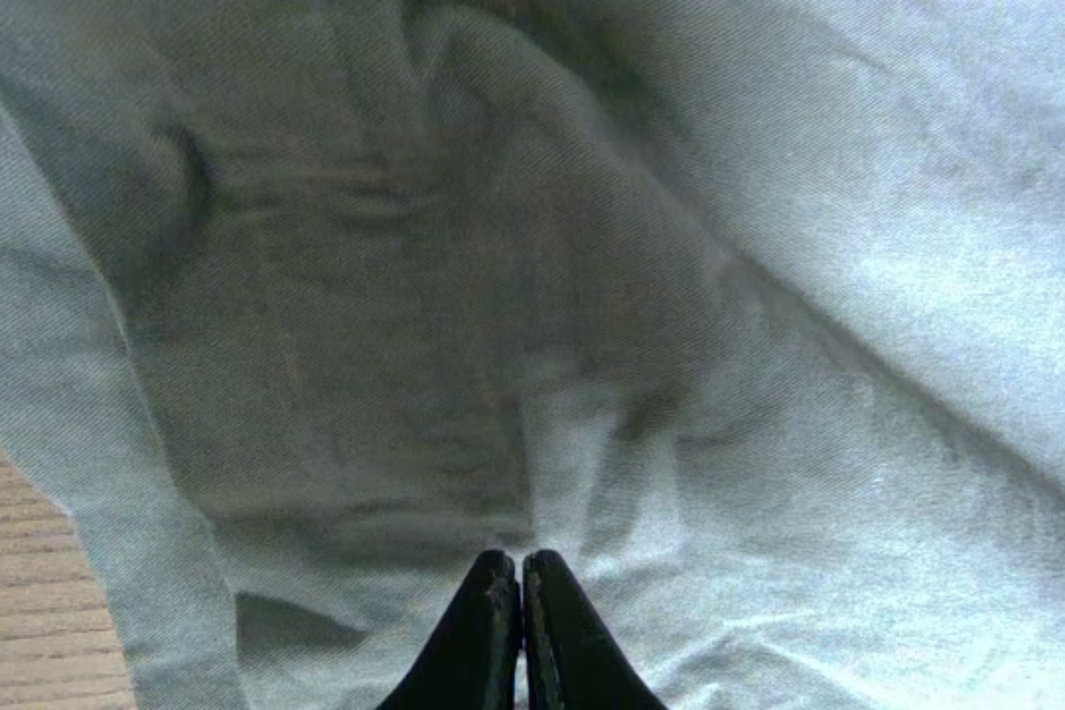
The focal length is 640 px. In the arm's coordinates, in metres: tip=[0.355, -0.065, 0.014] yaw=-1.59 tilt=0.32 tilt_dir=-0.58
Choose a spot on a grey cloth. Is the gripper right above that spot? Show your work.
Grey cloth: at (638, 284)
Going straight down, the gripper lands at: (496, 521)
Error right in the picture: about 0.024 m
Error up in the picture: about 0.042 m
Picture right, in the arm's axes = (cos(yaw), sin(yaw)) = (cos(-1.59), sin(-1.59)) = (-0.019, -1.000)
Picture up, in the arm's axes = (-sin(yaw), cos(yaw)) = (1.000, -0.019)
Move = error right * picture right + error up * picture up = 0.024 * (-0.019, -1.000) + 0.042 * (1.000, -0.019) = (0.042, -0.025) m
Target = tip + move = (0.355, -0.065) + (0.042, -0.025) = (0.397, -0.090) m
Length of the move = sqrt(0.042^2 + (-0.025)^2) = 0.049 m
Lined up (within 0.02 m)? 0.049 >= 0.02, so no
